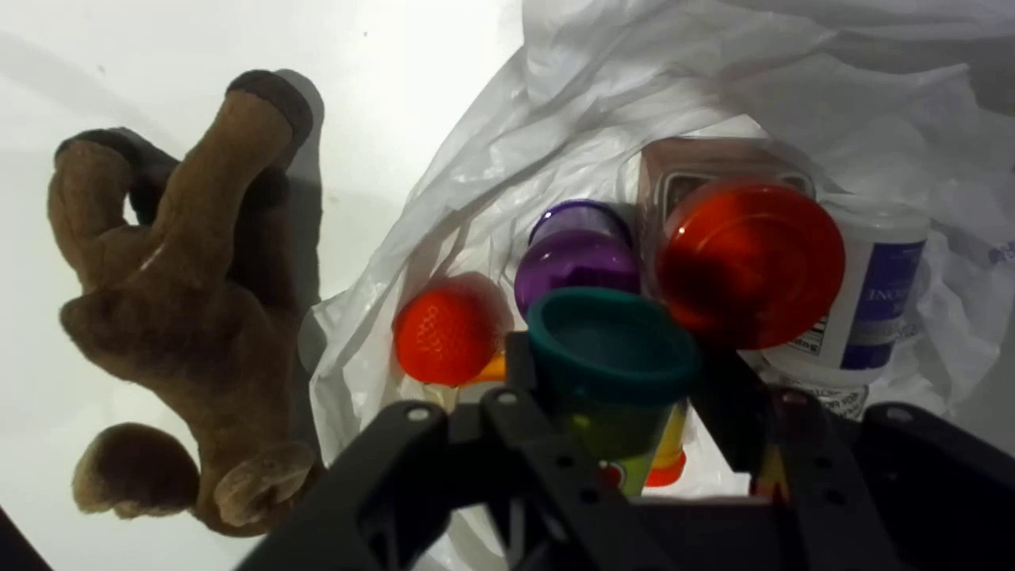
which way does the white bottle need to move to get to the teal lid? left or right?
left

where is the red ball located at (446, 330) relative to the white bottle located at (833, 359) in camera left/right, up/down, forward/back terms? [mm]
left: 144, up: 9 and forward: 27

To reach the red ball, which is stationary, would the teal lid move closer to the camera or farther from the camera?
farther

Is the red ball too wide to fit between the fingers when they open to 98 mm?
no

